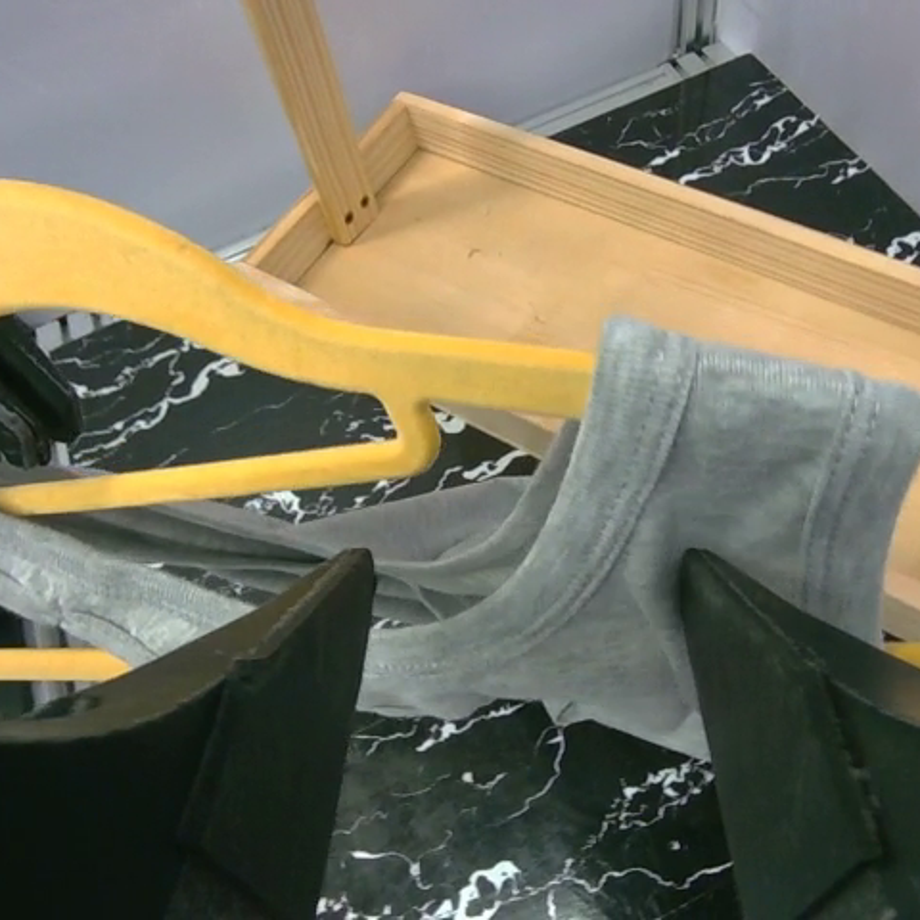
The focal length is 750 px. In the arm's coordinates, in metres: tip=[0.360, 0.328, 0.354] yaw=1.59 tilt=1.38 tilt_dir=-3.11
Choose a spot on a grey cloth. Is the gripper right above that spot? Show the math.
Grey cloth: at (529, 585)
Going straight down, the gripper lands at: (525, 565)
Error right in the picture ≈ 0.001 m
Error up in the picture ≈ -0.004 m
Picture right, in the arm's axes = (cos(yaw), sin(yaw)) = (cos(1.59), sin(1.59)) = (-0.019, 1.000)
Picture up, in the arm's axes = (-sin(yaw), cos(yaw)) = (-1.000, -0.019)
Move = error right * picture right + error up * picture up = 0.001 * (-0.019, 1.000) + (-0.004) * (-1.000, -0.019) = (0.004, 0.001) m
Target = tip + move = (0.360, 0.328) + (0.004, 0.001) = (0.364, 0.329) m
Length of the move = sqrt(0.004^2 + 0.001^2) = 0.004 m
Lined up (within 0.02 m)? 0.004 < 0.02, so yes
